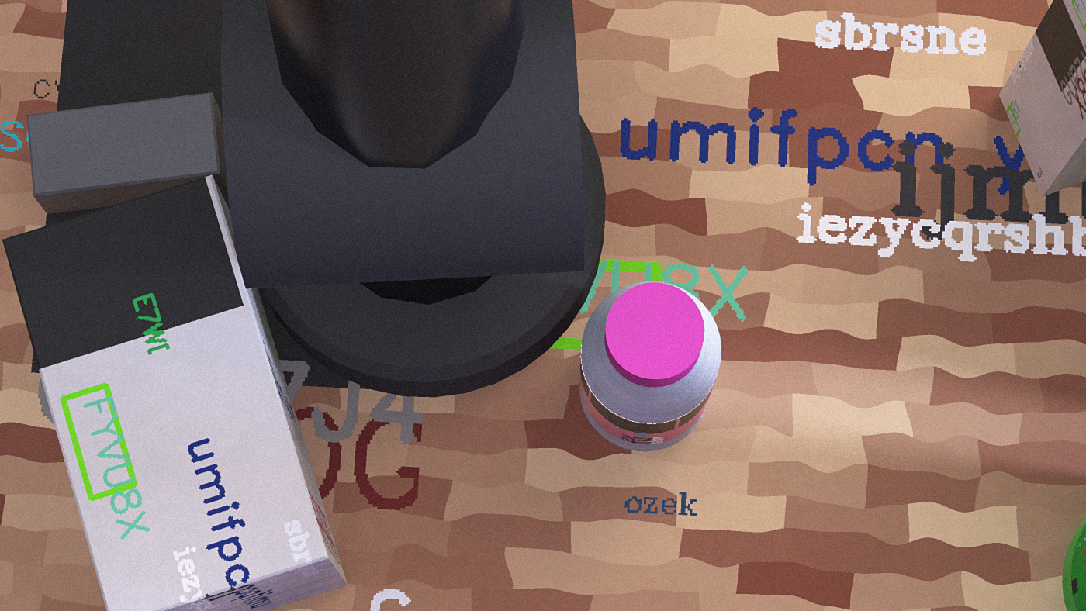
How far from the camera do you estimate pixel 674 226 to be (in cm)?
85.5

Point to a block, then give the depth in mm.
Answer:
(124, 150), 836 mm

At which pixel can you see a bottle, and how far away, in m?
[648,365], 0.751 m

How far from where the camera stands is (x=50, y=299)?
773mm

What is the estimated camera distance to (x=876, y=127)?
86.2 centimetres

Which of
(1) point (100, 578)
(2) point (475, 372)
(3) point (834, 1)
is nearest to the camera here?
(1) point (100, 578)

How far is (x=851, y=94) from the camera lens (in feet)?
2.838

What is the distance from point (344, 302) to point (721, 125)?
149mm

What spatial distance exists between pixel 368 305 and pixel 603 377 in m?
0.089

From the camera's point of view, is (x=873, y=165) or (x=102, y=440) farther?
(x=873, y=165)

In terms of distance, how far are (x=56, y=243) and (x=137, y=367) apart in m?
0.048

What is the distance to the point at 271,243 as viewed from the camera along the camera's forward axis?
2.330 ft

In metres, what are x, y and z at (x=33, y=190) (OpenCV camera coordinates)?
(-0.170, -0.038, 0.833)

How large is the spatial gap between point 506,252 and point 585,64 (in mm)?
166

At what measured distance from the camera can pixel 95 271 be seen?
0.775 meters

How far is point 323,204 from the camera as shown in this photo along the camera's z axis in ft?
2.304

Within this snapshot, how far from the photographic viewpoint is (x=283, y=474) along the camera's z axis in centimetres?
76.1

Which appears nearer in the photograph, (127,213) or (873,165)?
(127,213)

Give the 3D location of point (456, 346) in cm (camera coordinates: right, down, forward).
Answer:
(-2.8, 1.3, 81.0)
